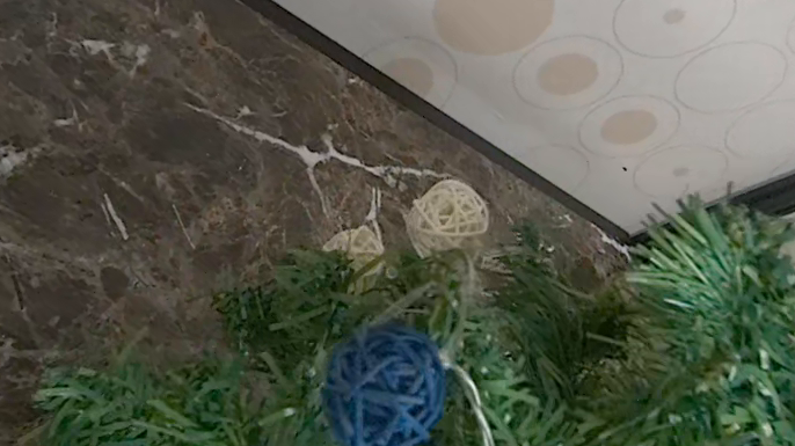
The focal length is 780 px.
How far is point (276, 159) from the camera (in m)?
0.540
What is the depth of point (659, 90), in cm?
76.2
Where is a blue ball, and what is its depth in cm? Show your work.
Pixel: (381, 382)
Edge pixels: (326, 411), (446, 371)
Span in pixels = √((446 − 326)² + (411 − 371)²) = 126 px
Real span ≈ 2.7 cm
Depth = focal length × real span ÷ span in pixels = 780 × 2.7 ÷ 126 = 16.7 cm
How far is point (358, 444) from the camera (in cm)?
16.7
